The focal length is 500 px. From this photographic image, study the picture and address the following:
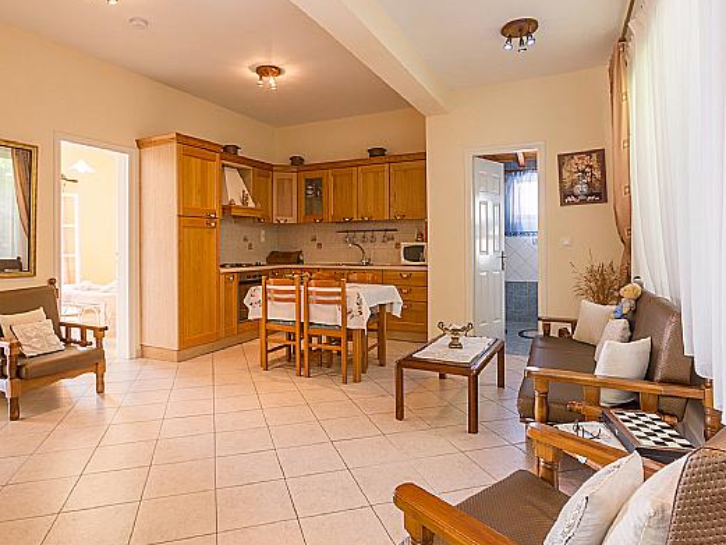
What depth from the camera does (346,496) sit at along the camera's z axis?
2.43 m

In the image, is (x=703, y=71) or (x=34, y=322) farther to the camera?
(x=34, y=322)

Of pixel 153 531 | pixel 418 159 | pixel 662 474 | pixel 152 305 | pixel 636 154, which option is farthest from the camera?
pixel 418 159

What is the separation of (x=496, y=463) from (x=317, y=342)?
224 centimetres

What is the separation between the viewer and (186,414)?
140 inches

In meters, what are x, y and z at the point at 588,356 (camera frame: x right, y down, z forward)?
(1.57, 0.58, 3.60)

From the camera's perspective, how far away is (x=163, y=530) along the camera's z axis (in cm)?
212

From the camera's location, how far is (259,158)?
7.27m

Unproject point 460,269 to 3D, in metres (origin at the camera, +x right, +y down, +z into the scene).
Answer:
(1.08, -0.04, 5.63)

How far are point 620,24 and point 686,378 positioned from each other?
9.91 feet

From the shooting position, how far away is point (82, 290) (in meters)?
6.56

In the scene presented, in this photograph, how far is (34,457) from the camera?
110 inches

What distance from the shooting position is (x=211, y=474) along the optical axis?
264 cm

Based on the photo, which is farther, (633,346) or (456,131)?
(456,131)

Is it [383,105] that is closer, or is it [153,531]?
[153,531]

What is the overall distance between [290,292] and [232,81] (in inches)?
101

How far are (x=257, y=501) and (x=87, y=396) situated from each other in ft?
7.68

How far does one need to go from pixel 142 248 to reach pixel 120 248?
23cm

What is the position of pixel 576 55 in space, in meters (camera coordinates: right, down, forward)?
(1.96, -2.01, 4.66)

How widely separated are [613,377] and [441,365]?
1.09 metres

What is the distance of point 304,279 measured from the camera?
4552 millimetres

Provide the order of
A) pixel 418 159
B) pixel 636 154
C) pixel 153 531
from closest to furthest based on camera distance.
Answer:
pixel 153 531, pixel 636 154, pixel 418 159

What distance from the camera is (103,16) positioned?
3801 millimetres
